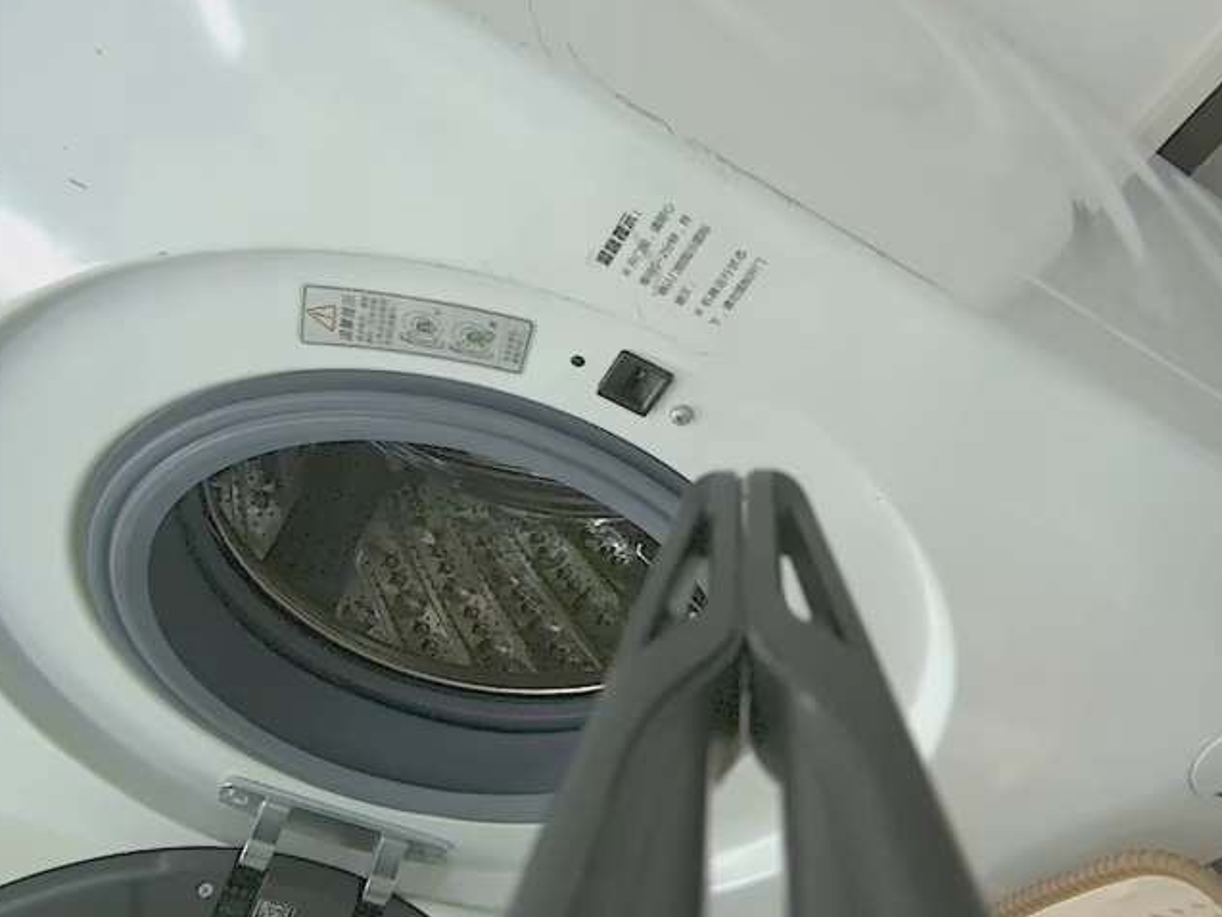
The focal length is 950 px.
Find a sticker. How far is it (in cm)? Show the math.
Position in the image: (350, 319)
Edges: (304, 312), (528, 343)
Apparent size = √((528 - 304)² + (343 - 312)²) = 226 px
Real size ≈ 8.0 cm
Distance from the camera = focal length · real size / apparent size = 950 · 8.0 / 226 = 33.6 cm
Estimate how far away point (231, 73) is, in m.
0.27
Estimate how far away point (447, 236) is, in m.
0.29
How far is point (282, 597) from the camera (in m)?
0.59
